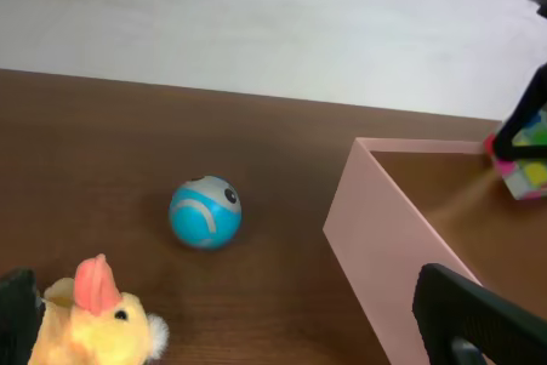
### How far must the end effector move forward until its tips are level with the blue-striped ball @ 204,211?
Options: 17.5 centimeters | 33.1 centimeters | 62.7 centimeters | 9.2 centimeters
17.5 centimeters

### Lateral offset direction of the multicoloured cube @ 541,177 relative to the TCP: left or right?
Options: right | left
right

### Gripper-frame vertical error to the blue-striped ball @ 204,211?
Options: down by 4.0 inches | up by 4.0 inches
down by 4.0 inches

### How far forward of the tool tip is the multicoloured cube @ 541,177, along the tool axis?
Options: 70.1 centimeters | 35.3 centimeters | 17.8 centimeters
17.8 centimeters

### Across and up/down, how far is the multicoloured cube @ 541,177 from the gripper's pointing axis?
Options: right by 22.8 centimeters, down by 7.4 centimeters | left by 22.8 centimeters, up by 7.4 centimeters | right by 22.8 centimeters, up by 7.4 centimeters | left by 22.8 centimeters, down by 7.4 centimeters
right by 22.8 centimeters, down by 7.4 centimeters

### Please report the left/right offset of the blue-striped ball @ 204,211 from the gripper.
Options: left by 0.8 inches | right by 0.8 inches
left by 0.8 inches

